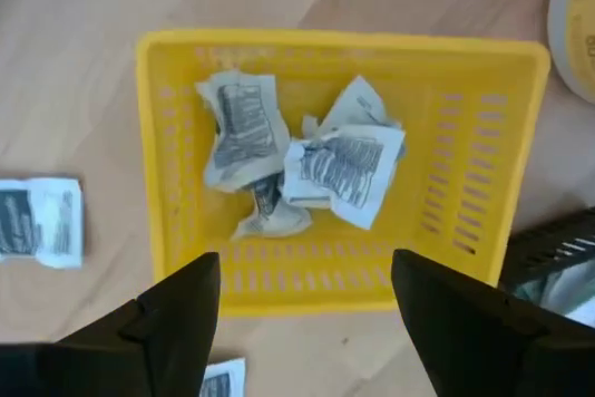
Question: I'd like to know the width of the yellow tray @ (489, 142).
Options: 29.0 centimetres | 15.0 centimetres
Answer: 15.0 centimetres

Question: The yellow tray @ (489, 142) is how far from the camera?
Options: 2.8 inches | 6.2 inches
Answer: 6.2 inches

